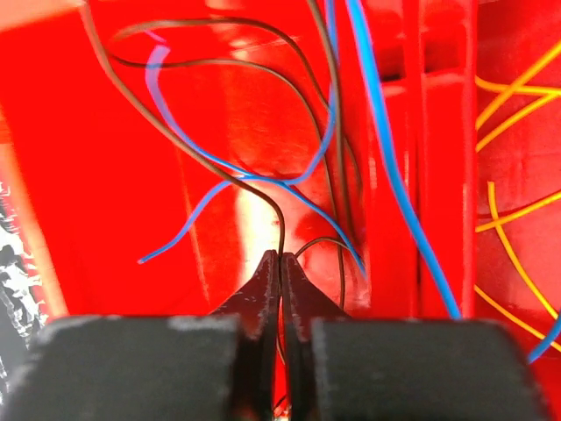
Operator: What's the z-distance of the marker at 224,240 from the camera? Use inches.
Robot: not in this picture
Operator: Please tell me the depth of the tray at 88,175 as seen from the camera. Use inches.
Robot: 4.8 in
